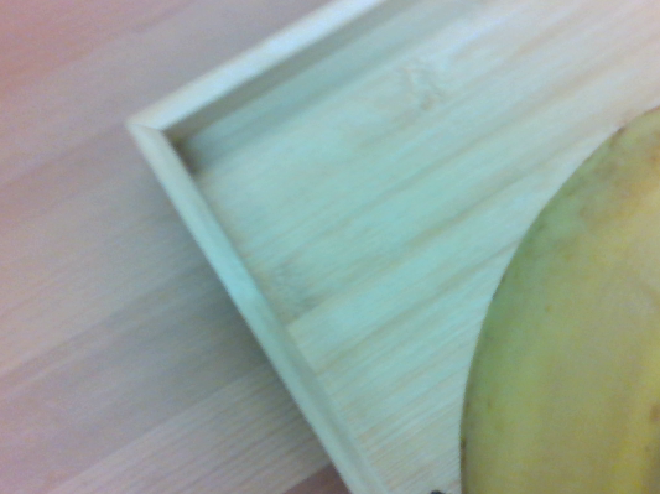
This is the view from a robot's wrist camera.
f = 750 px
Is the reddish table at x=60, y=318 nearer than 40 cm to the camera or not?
yes
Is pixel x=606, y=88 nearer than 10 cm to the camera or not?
no
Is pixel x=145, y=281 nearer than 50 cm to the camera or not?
yes
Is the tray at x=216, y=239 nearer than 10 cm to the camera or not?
no
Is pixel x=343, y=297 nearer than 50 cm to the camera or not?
yes
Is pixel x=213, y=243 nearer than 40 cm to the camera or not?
yes
